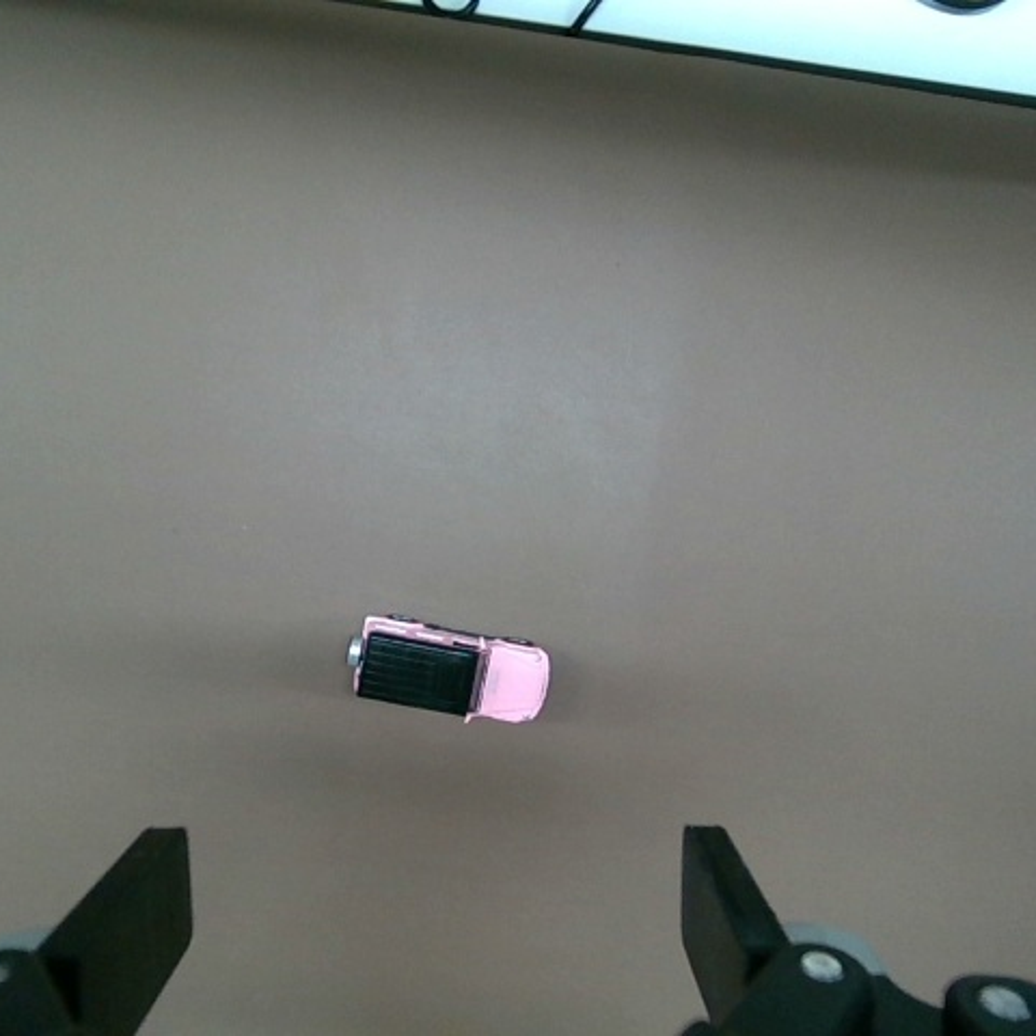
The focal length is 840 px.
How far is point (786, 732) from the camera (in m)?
0.581
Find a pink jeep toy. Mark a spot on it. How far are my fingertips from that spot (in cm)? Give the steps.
Where the fingertips would meet: pixel (437, 843), depth ≈ 16.4 cm
Pink jeep toy: pixel (413, 663), depth ≈ 52.2 cm
Ahead = object depth − fingertip depth = 52.2 − 16.4 = 35.8 cm
Right of the fingertips ≈ -3.8 cm
Down from the fingertips ≈ 2.3 cm
Distance = √(ahead² + right² + down²) = √(35.8² + (-3.8)² + 2.3²) = 36.1 cm
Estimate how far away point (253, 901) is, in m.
0.572
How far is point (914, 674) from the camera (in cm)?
58.3
